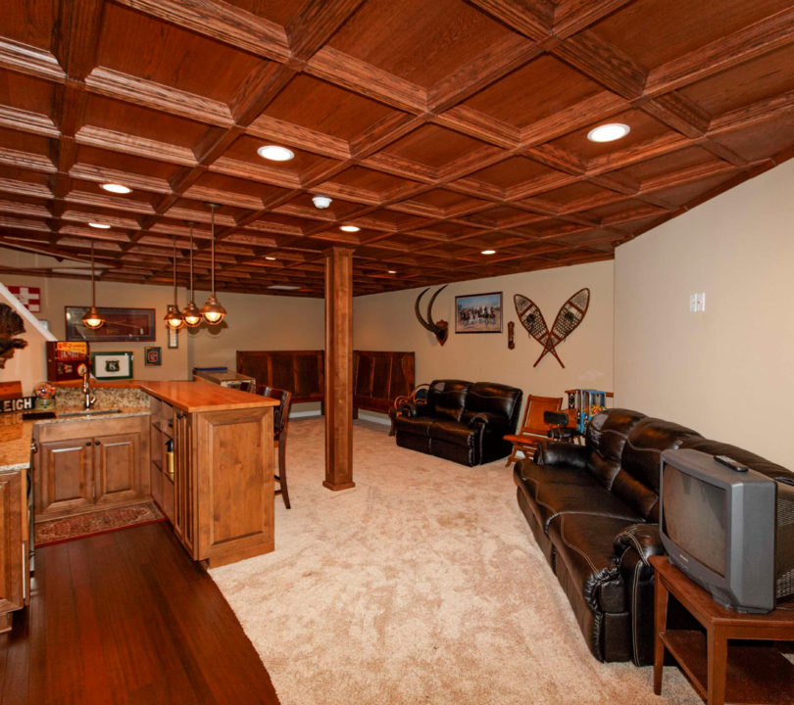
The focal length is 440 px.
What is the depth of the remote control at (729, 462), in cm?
167.4
